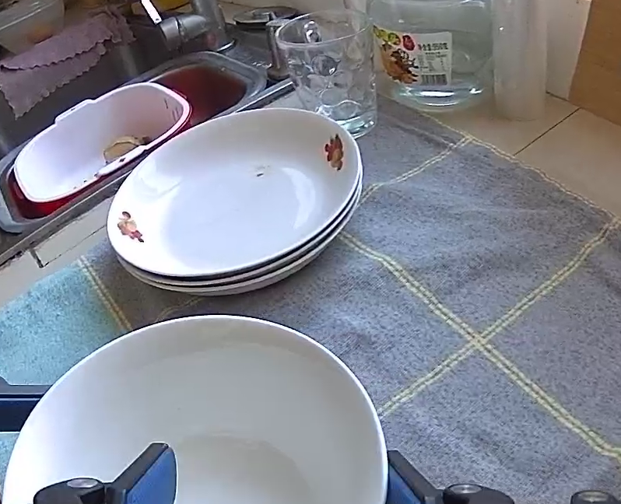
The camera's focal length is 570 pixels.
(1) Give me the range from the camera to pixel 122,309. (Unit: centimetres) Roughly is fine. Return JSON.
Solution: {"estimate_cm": 39}
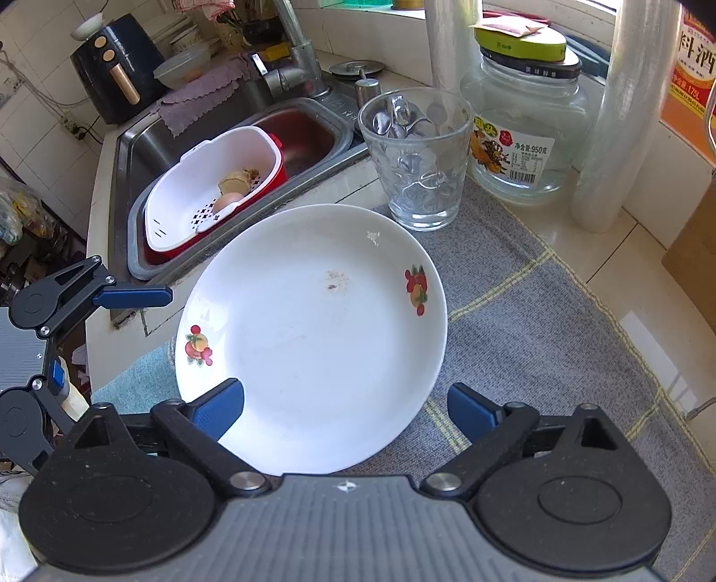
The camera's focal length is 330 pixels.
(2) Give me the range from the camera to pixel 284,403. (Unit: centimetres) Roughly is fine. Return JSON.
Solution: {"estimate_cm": 21}
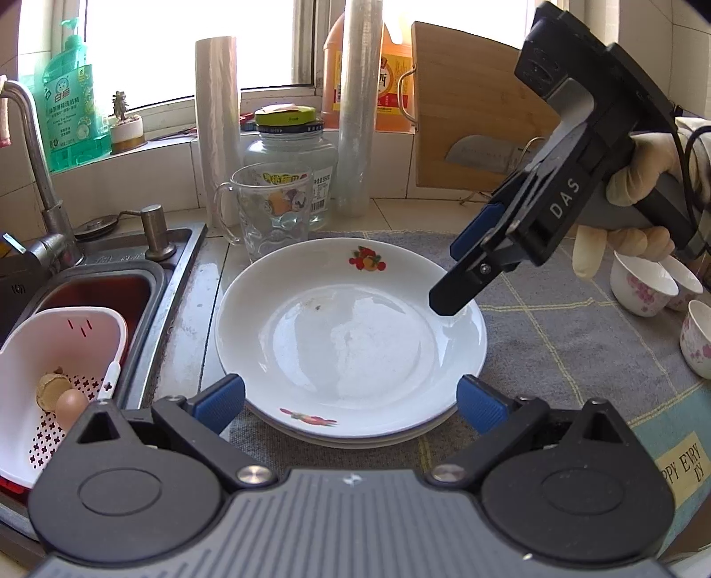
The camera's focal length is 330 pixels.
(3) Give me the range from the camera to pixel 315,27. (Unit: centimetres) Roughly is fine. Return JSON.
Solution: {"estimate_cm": 42}
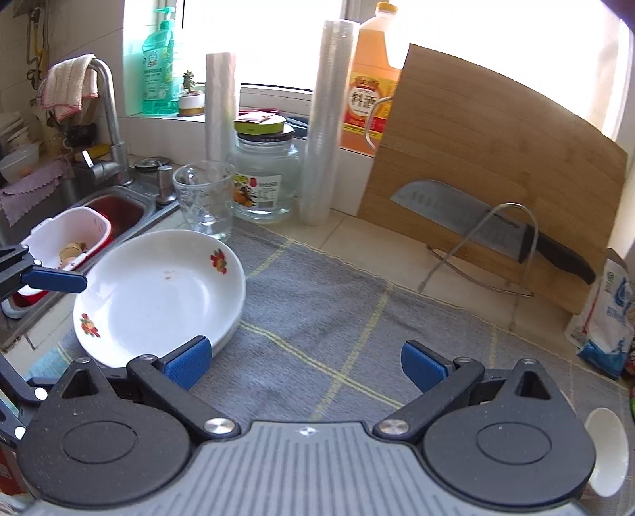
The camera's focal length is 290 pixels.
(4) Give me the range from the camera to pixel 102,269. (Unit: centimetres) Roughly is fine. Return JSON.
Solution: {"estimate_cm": 27}
